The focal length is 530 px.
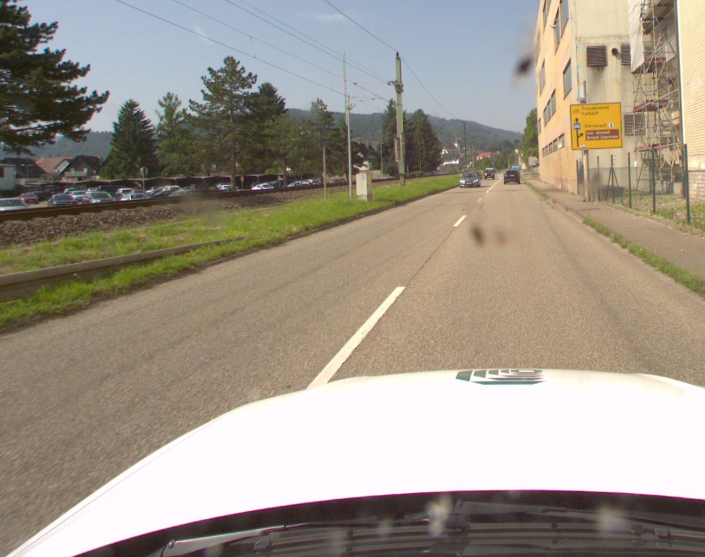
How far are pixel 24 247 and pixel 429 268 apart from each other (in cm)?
781

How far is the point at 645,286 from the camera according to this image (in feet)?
21.1

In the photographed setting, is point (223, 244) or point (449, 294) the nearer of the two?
point (449, 294)

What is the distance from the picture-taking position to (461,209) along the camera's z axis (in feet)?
71.2

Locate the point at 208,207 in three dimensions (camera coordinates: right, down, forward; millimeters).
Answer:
(-4281, -2285, 18190)

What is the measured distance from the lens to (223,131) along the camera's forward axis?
54811 mm

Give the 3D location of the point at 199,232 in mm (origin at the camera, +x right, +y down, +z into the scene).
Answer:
(-3384, -1147, 13692)

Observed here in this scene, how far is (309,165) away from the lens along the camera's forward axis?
74801mm

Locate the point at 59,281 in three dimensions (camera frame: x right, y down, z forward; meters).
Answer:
(-3.63, -0.07, 8.24)

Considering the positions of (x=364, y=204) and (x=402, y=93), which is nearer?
(x=364, y=204)

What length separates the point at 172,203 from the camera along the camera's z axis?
18335mm

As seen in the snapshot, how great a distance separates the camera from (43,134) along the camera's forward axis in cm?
3347

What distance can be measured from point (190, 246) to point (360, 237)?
3.74 m

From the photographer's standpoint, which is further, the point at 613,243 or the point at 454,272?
the point at 613,243

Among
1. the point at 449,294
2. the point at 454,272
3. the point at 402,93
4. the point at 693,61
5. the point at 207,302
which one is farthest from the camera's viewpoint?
the point at 402,93

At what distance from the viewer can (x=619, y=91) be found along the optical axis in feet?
79.3

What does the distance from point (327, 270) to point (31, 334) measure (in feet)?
12.5

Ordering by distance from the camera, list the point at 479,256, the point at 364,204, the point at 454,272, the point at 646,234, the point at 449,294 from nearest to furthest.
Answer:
1. the point at 449,294
2. the point at 454,272
3. the point at 479,256
4. the point at 646,234
5. the point at 364,204

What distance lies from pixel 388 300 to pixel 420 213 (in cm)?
1399

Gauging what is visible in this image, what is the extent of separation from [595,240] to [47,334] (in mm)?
9442

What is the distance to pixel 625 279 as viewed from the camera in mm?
6949

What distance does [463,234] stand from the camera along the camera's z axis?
42.7ft

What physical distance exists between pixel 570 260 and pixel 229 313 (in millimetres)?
5297
